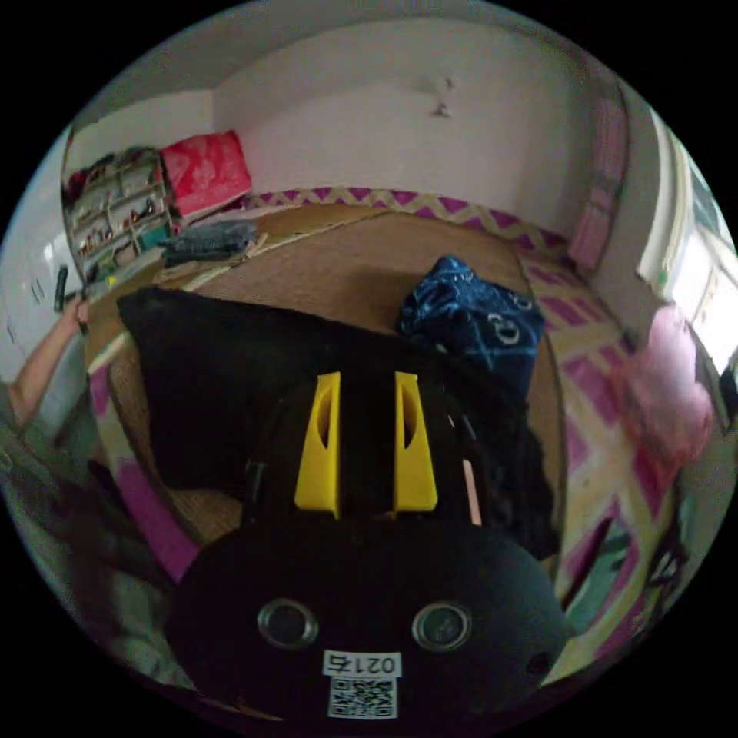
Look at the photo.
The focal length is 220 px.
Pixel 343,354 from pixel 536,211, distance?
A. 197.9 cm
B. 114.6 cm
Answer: A
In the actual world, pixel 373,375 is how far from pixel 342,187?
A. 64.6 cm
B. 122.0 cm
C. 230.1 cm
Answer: C
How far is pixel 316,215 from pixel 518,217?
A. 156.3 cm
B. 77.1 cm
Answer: A
